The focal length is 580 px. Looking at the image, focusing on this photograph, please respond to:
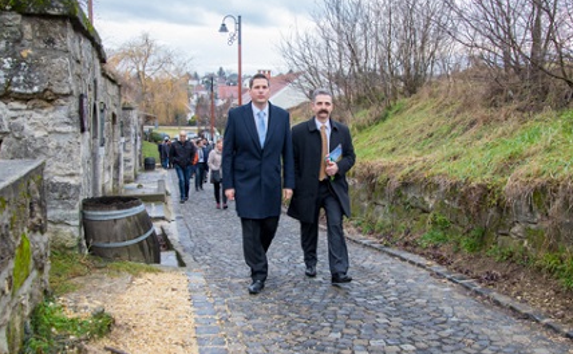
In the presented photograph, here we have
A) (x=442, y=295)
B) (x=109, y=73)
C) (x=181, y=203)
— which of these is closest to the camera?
(x=442, y=295)

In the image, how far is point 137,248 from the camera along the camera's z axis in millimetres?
5737

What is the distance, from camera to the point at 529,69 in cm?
823

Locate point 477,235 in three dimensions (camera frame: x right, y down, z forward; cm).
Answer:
(203, 62, 611)

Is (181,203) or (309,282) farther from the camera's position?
(181,203)

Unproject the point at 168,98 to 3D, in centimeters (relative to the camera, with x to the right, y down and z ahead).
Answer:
(-1013, -669, 4960)

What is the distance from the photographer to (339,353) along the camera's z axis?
373 centimetres

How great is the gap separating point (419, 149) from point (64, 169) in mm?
5634

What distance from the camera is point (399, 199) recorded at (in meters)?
7.95

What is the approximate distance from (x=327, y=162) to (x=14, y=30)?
303cm

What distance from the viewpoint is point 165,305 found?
4.56m

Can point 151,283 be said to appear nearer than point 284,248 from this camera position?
Yes

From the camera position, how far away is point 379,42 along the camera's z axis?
45.0 ft

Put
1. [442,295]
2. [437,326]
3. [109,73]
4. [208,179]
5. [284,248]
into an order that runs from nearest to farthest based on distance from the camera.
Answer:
[437,326] → [442,295] → [284,248] → [109,73] → [208,179]

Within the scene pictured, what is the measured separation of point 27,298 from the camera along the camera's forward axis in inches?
132

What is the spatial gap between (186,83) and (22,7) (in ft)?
165

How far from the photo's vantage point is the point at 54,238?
5.42 meters

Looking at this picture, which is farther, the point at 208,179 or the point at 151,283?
the point at 208,179

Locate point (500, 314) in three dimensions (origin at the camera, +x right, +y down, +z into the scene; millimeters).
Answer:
(1696, 1090, 4553)

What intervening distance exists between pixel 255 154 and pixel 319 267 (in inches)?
65.9

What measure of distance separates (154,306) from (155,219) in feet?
18.7

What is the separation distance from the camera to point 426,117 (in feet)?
35.6

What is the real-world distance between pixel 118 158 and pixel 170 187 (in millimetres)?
5569
